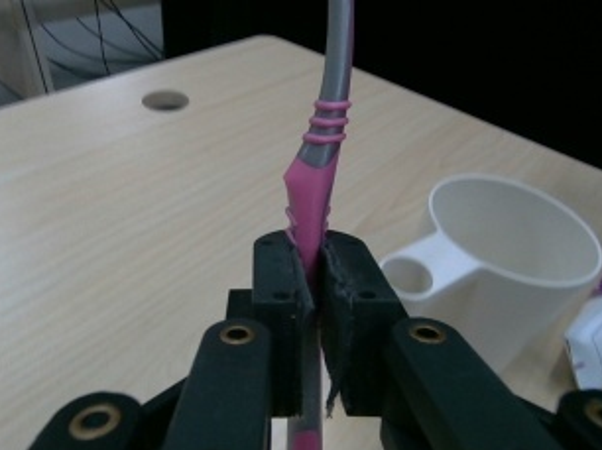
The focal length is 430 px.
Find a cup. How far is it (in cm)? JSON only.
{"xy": [492, 274], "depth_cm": 17.3}
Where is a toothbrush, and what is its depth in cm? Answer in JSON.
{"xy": [309, 171], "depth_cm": 8.8}
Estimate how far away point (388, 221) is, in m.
0.343
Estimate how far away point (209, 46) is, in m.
1.462
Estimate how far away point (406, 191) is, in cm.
37.4
